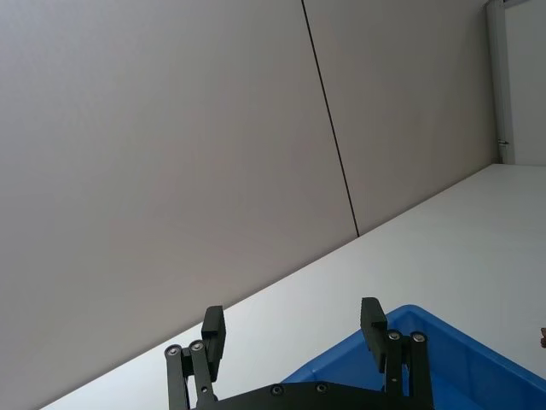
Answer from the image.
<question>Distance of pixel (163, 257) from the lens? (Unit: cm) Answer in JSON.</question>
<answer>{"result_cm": 49.7}</answer>
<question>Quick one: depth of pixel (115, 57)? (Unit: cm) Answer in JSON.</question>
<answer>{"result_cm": 43.4}</answer>
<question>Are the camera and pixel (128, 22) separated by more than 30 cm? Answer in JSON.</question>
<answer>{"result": true}</answer>
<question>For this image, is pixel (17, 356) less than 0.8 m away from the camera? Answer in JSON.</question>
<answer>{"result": true}</answer>
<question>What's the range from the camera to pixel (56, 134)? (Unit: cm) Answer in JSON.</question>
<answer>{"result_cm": 41.7}</answer>
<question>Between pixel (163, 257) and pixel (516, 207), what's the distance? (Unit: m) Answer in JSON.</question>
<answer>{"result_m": 0.608}</answer>
